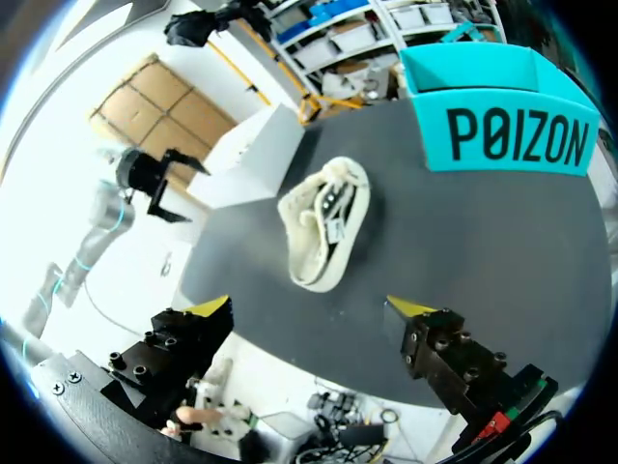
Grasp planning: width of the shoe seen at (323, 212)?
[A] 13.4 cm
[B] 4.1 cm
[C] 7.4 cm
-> [A] 13.4 cm
